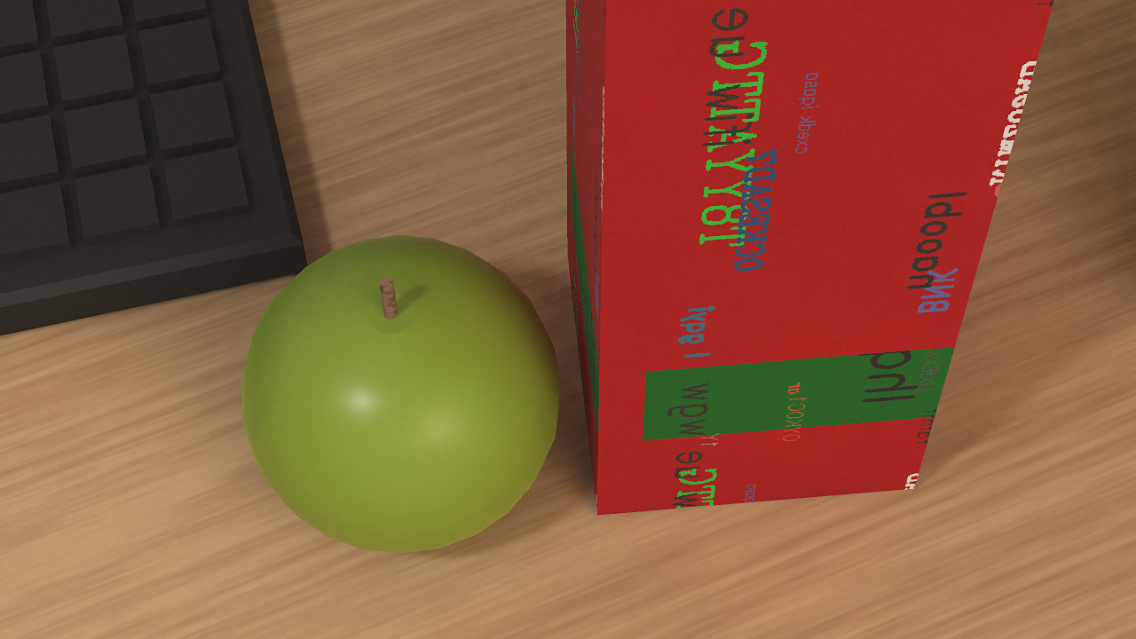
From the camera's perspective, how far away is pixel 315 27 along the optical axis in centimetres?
48.7

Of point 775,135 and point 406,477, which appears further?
point 406,477

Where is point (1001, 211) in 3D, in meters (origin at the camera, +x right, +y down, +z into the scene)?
(0.096, -0.024, 0.457)

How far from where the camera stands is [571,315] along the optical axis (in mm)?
443

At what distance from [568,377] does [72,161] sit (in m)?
0.117

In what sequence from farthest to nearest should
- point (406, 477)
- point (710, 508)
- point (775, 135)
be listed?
1. point (710, 508)
2. point (406, 477)
3. point (775, 135)

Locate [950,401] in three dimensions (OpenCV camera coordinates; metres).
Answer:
(0.080, 0.017, 0.430)

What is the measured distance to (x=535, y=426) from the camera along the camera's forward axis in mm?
384

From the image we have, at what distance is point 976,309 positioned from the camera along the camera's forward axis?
0.443 metres

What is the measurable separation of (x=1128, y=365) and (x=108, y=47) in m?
0.233

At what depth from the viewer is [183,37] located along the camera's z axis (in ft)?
1.520

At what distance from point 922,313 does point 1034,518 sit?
7.4cm

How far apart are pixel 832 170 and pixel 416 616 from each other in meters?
0.134

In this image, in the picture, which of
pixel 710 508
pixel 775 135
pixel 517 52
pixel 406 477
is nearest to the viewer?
pixel 775 135

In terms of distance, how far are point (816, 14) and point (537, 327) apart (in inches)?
4.51

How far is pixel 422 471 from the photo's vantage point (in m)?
0.372

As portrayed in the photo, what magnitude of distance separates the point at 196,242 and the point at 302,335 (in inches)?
2.71

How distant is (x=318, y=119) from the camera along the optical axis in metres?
0.472

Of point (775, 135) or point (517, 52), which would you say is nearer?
point (775, 135)

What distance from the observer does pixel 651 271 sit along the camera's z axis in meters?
0.344

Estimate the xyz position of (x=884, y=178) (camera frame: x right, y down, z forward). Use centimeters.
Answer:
(5.0, -2.2, 32.8)

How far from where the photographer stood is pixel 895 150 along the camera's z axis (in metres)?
0.322
